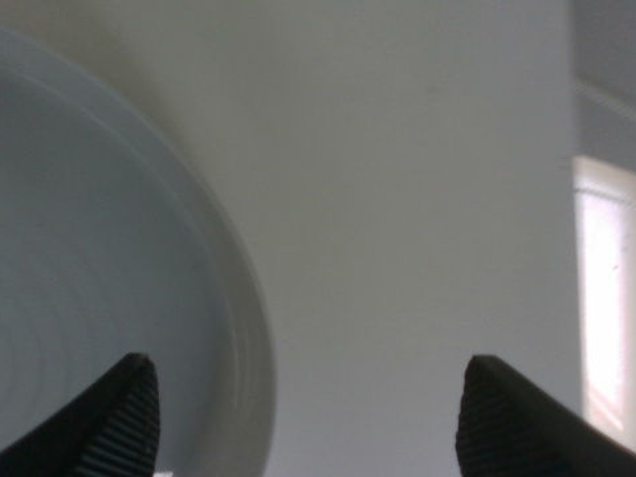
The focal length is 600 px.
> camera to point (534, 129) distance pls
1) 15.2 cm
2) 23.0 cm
1
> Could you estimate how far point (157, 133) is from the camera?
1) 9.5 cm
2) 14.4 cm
2
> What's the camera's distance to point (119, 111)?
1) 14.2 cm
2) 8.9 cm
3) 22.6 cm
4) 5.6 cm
1
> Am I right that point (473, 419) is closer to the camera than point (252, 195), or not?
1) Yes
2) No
1
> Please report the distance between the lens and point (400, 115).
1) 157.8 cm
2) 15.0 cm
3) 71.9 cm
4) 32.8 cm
2
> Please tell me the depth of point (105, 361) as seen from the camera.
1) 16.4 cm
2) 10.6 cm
1
